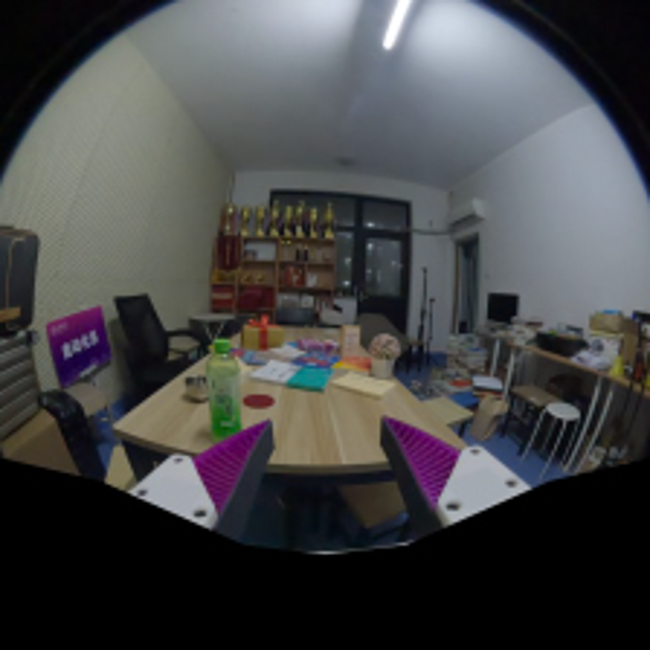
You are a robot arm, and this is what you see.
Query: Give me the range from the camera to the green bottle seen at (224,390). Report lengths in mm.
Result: That's 420 millimetres.
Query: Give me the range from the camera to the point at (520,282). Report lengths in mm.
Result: That's 2066 millimetres.
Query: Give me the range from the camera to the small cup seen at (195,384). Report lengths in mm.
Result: That's 611 millimetres.
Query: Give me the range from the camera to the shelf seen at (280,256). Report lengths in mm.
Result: That's 3473 millimetres.
